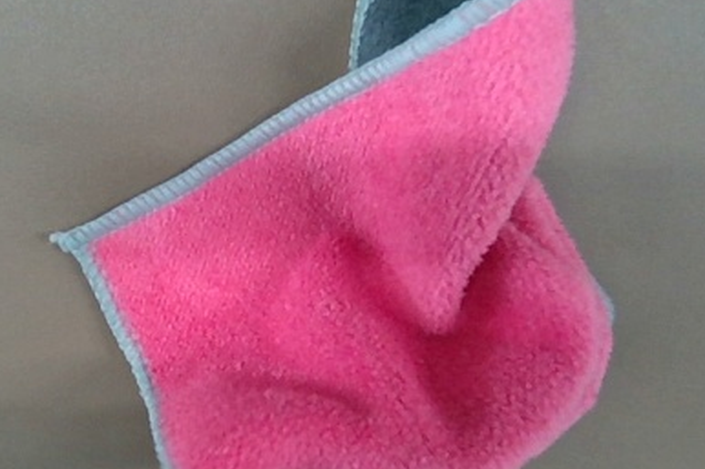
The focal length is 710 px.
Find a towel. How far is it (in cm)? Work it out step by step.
Location: (357, 311)
Edge pixels: (268, 121), (570, 423)
Apparent size = sqrt((570 - 268)**2 + (423 - 121)**2) = 427 px
Physical size ~ 11.0 cm
Distance from the camera = focal length * physical size / apparent size = 710 * 11.0 / 427 = 18.3 cm
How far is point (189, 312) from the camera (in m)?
0.198
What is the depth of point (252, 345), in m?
0.188
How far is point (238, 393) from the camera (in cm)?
17.1
